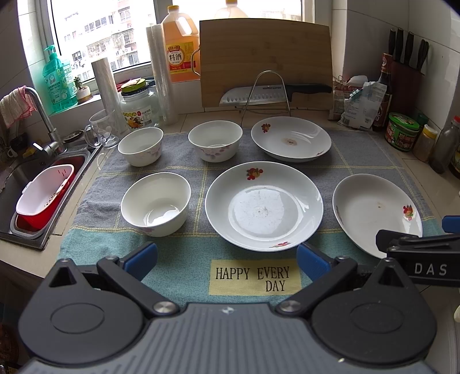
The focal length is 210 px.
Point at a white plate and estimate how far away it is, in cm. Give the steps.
Location: (261, 205)
Opposite edges: (205, 206), (323, 206)
Size in the image = 323 - 205 = 118 px
Actual size ≈ 18.0 cm
Depth = focal length * actual size / size in the image = 210 * 18.0 / 118 = 32.0 cm
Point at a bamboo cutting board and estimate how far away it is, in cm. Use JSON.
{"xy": [237, 48], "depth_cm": 45.7}
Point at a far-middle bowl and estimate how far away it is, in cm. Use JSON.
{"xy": [214, 139], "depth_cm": 46.7}
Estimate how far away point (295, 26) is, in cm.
41.7
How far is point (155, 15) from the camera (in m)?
0.485
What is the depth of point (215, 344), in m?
0.042
